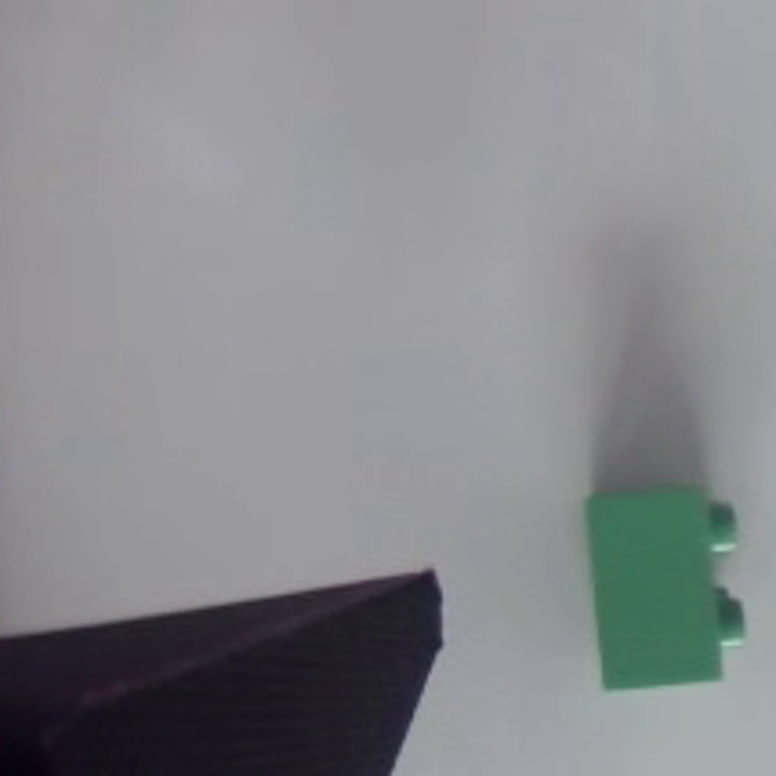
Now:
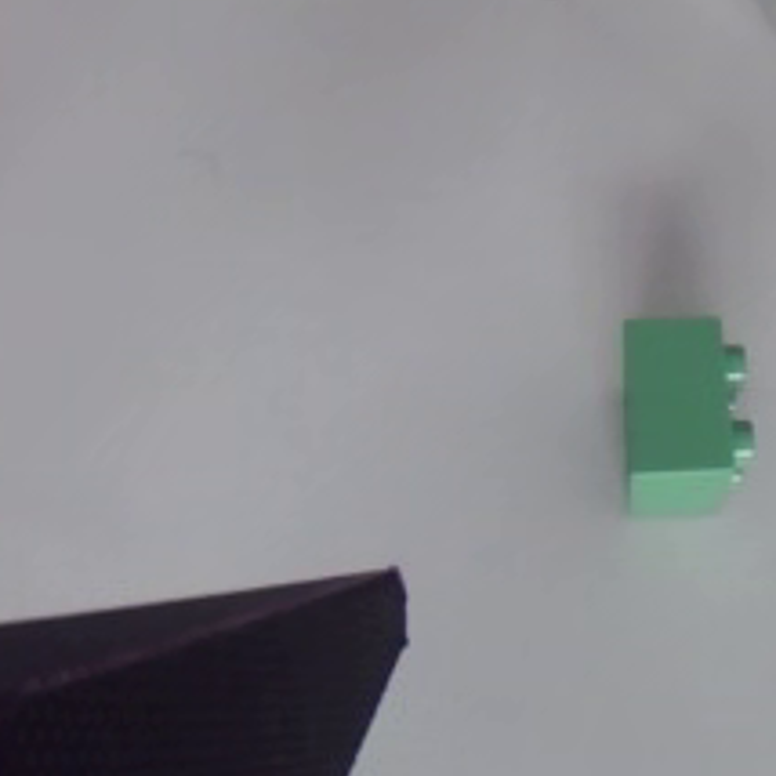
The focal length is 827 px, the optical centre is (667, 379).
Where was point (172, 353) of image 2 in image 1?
out of view
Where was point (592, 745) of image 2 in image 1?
out of view
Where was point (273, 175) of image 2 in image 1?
out of view
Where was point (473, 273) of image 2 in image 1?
out of view
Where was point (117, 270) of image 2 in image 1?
out of view
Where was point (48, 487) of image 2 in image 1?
out of view
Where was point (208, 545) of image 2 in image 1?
out of view
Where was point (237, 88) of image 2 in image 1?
out of view
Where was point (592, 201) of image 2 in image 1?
out of view
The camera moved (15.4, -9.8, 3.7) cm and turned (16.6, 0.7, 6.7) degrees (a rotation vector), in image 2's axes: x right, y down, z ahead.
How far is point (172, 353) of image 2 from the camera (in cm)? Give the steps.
Match in image 1: out of view, so can't triangulate
Depth by eye ≈ 18.5 cm
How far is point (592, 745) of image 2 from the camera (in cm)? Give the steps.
Match in image 1: out of view, so can't triangulate
Depth by eye ≈ 15.5 cm
